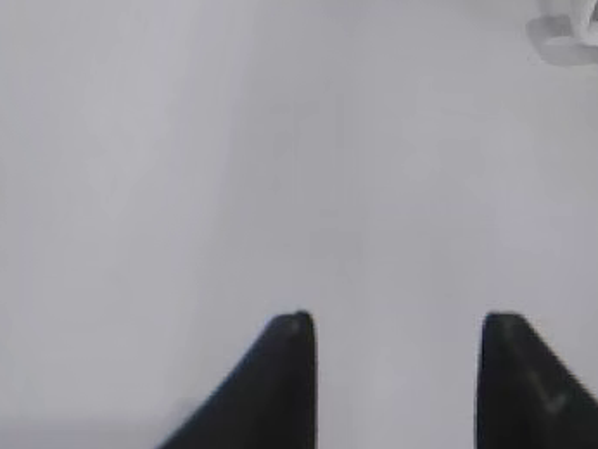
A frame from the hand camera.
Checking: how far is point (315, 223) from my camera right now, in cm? 35.2 centimetres
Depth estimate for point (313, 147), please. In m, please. 0.376 metres
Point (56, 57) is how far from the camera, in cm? 41.1 centimetres
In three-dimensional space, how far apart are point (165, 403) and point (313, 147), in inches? 5.0 inches
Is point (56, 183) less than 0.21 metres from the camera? no
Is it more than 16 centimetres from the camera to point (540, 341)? no
